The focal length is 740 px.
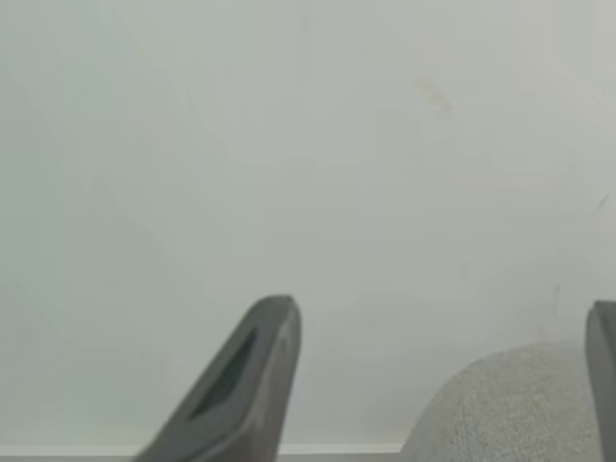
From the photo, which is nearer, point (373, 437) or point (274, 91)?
point (274, 91)

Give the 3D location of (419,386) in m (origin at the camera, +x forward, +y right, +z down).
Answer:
(0.706, 0.107, 0.154)

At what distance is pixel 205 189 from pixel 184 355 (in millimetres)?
167

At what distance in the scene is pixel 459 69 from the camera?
58.3cm

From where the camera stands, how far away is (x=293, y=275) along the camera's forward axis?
2.183 feet

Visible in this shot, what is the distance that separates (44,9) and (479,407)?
0.44m

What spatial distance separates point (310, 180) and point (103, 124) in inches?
6.53

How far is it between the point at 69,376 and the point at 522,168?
458 millimetres

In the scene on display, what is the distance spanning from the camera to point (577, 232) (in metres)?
0.63

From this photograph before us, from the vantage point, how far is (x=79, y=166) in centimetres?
64.0

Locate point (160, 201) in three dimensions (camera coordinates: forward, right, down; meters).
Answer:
(0.646, -0.121, -0.024)

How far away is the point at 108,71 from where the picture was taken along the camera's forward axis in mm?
607

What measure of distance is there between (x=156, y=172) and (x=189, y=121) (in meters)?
0.05

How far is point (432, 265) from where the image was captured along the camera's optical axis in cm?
65.3

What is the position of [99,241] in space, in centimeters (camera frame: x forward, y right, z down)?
(66.5, -17.4, 1.0)

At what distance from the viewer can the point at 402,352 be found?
2.271 feet

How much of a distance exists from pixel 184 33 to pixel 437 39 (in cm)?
19.3

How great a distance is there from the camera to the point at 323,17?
1.895ft

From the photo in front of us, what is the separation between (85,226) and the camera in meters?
0.66
